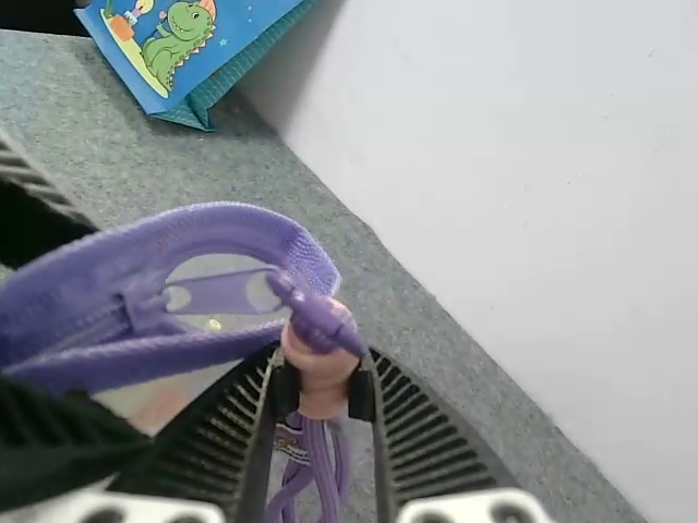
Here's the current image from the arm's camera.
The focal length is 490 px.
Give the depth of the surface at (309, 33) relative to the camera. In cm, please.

57 cm

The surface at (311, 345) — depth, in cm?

11 cm

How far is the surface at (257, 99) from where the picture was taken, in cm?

64 cm

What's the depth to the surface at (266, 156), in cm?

57 cm

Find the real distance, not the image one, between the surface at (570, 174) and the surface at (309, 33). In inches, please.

13 in

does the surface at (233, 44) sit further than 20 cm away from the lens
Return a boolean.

True

